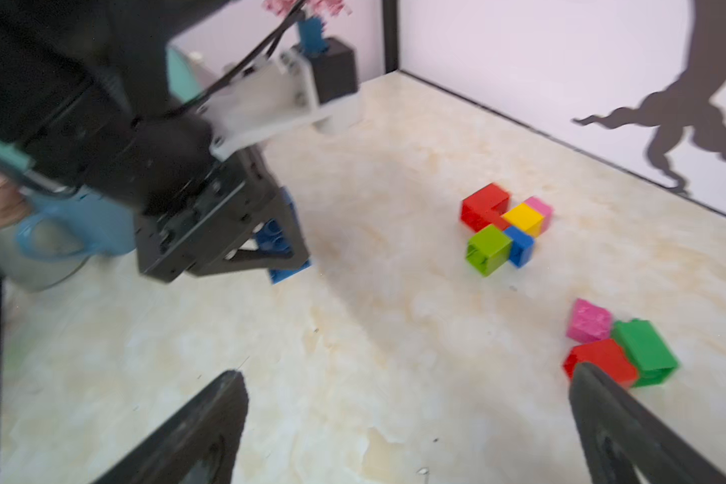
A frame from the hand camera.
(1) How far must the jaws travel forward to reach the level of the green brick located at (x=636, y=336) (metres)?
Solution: 0.148m.
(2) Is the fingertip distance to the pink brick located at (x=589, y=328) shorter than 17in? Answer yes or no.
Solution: Yes.
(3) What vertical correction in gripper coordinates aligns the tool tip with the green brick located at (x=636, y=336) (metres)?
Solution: 0.145m down.
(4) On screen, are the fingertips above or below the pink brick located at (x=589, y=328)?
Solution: Below.
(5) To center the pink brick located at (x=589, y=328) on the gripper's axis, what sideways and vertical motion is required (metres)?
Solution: 0.164m right, 0.152m down.
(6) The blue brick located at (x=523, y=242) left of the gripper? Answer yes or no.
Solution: No.
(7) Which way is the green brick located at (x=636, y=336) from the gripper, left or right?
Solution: Right.
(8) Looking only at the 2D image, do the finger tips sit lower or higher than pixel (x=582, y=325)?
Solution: Lower.
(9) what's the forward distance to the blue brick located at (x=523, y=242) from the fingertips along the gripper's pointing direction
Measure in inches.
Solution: 9.7in.
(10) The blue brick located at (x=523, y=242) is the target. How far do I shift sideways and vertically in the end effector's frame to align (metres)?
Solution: 0.123m right, 0.120m down.
